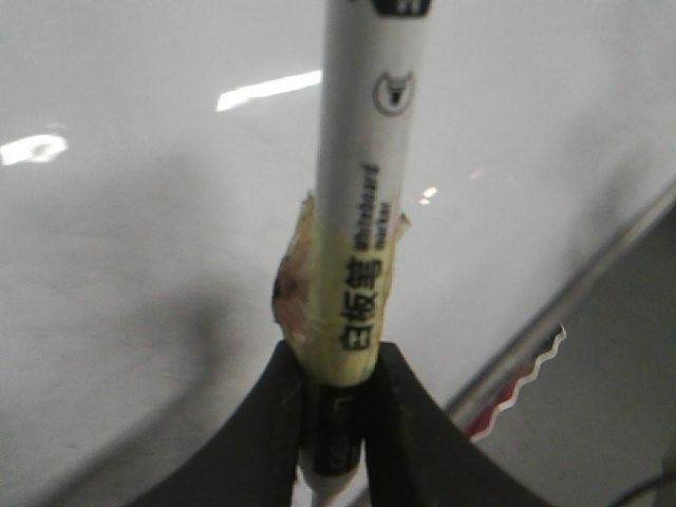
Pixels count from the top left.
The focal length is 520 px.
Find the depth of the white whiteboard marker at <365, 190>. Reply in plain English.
The camera is 0.075 metres from the white whiteboard marker at <365, 190>.

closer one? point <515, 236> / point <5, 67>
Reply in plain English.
Point <5, 67> is closer to the camera.

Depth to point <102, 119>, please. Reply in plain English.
Depth: 0.115 metres.

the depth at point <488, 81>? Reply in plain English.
Approximately 0.221 metres.

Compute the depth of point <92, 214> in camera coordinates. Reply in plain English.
Roughly 0.117 metres from the viewpoint.

